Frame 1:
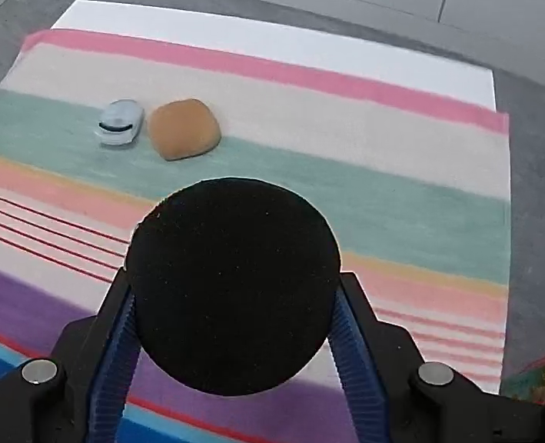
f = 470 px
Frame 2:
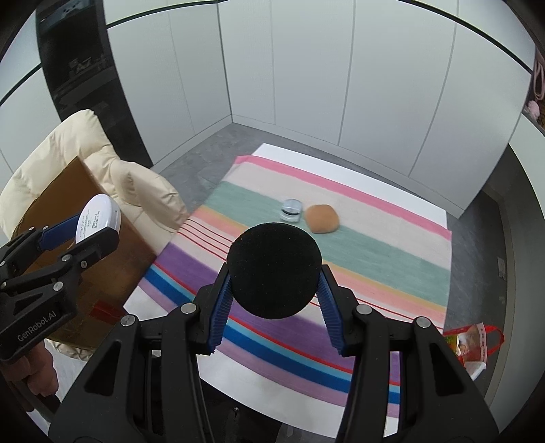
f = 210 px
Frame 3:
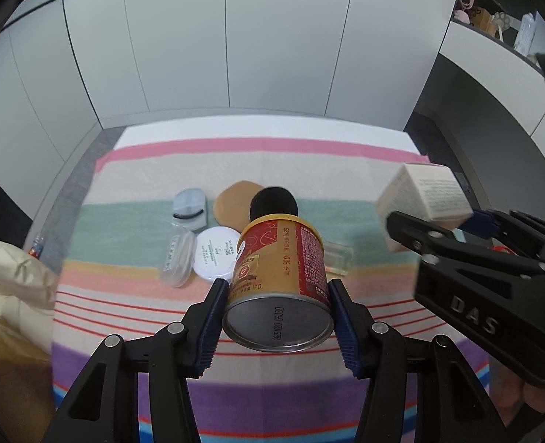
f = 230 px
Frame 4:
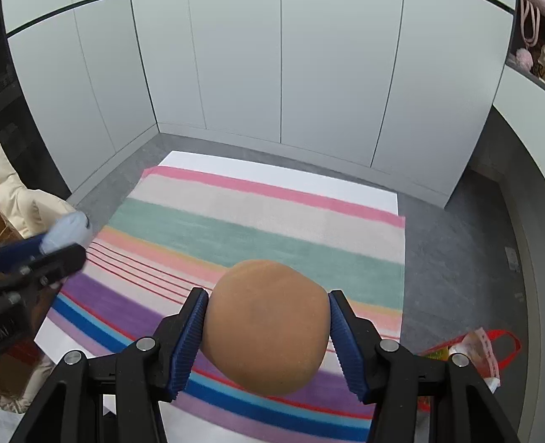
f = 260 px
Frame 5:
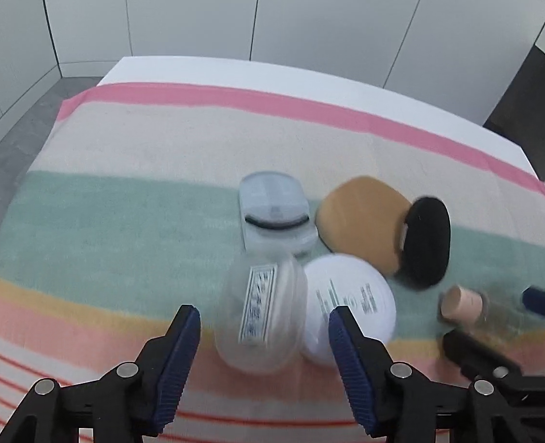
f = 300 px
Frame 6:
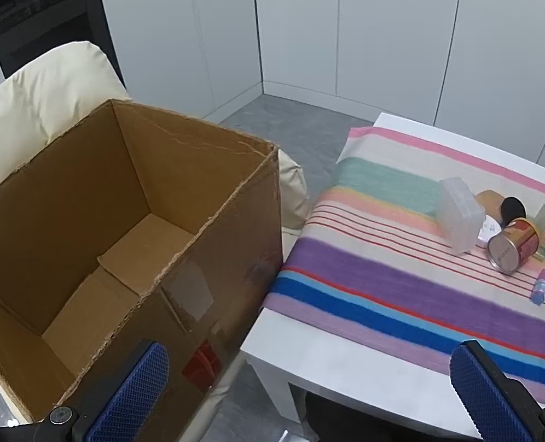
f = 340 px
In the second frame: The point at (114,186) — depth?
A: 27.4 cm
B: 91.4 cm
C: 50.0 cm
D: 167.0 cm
C
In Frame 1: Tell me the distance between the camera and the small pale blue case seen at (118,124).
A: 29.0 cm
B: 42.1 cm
B
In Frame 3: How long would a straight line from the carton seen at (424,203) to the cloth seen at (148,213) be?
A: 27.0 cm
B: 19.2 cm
A
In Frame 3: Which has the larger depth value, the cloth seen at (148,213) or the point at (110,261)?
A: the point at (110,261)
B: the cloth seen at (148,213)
B
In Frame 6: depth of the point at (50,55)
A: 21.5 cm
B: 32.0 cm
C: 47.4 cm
C
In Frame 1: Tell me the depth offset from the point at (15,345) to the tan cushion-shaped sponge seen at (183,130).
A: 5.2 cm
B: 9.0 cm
B
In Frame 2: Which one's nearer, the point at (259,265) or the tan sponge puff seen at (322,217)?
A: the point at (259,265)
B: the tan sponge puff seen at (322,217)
A
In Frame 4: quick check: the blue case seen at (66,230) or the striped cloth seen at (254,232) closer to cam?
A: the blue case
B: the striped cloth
A
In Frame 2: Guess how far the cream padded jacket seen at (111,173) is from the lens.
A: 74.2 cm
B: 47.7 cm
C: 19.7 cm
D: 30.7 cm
B
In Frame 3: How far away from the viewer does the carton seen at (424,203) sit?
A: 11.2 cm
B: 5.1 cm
A
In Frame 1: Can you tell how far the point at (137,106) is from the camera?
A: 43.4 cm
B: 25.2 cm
A
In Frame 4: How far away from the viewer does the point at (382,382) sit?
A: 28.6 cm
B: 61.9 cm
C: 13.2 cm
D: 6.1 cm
D
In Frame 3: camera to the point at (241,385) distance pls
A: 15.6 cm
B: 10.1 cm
A
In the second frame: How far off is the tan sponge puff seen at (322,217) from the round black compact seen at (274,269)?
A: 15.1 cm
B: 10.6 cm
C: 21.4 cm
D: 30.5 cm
D
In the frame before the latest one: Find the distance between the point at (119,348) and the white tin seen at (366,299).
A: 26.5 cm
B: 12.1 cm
B
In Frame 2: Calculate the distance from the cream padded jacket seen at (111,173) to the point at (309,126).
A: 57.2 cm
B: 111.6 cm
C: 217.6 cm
B
